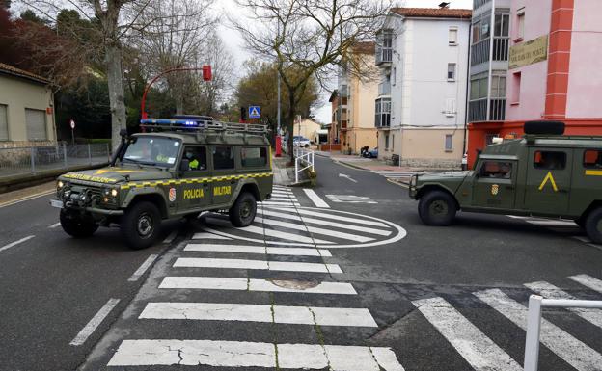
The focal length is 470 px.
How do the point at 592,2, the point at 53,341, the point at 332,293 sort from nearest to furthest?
the point at 53,341
the point at 332,293
the point at 592,2

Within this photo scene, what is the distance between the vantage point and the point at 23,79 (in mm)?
25875

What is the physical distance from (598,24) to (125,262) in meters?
21.5

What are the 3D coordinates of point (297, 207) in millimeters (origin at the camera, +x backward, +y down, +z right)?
(-14609, 688, -105)

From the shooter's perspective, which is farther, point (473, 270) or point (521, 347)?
point (473, 270)

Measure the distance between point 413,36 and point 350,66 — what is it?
892cm

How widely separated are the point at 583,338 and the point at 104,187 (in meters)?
7.21

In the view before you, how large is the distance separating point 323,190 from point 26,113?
60.4 feet

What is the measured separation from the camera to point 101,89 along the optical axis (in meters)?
44.6

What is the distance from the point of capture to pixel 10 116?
2462cm

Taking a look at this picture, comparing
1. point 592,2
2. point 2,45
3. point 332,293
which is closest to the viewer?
point 332,293

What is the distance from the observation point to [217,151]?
10.3 m

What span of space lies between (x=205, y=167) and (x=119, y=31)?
15.7 m

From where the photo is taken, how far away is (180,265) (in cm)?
759

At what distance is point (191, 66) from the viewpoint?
44.3 m

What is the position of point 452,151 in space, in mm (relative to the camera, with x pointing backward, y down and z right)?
(-35531, -2548, 11465)

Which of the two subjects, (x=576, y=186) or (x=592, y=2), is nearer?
(x=576, y=186)

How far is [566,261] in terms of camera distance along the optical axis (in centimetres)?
884

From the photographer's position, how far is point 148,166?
927 centimetres

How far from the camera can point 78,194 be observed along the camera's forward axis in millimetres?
8148

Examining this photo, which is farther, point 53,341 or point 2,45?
point 2,45

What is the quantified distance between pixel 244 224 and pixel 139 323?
583 centimetres

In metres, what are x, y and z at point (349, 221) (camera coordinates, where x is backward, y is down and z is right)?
(-12.43, 0.94, 1.29)
